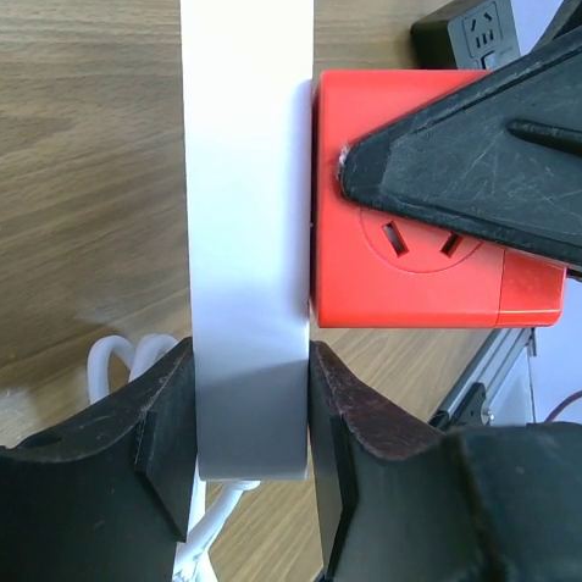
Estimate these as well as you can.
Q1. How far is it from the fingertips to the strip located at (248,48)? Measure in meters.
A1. 0.084 m.

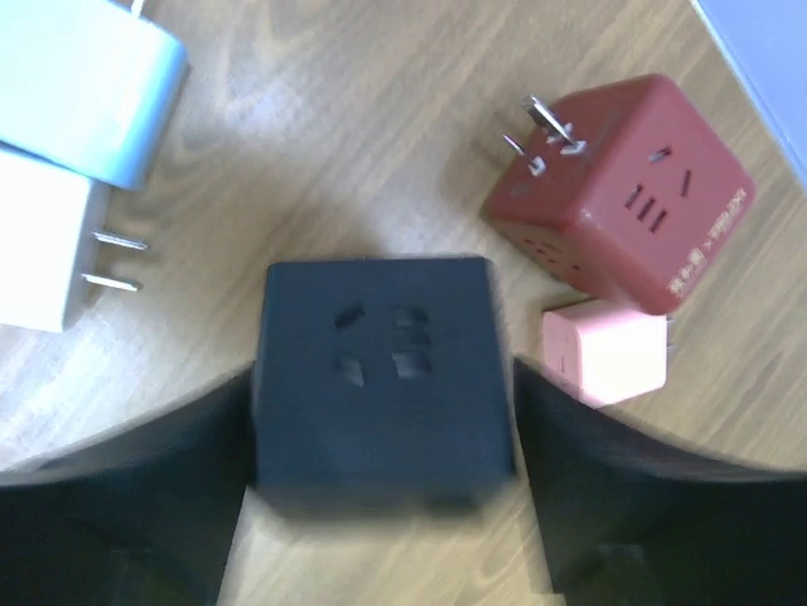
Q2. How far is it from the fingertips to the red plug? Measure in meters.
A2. 0.092 m.

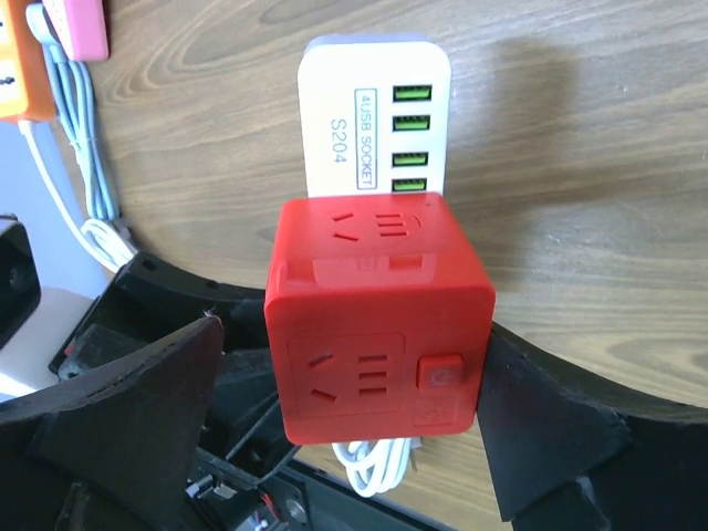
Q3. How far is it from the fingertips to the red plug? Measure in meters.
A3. 0.046 m.

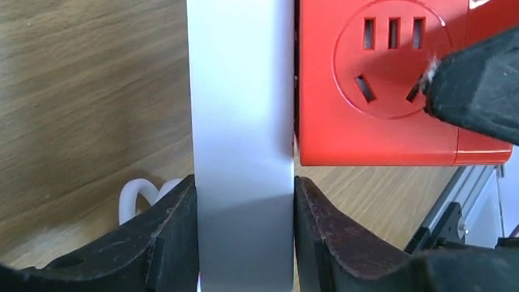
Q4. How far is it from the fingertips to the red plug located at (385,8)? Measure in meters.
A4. 0.078 m.

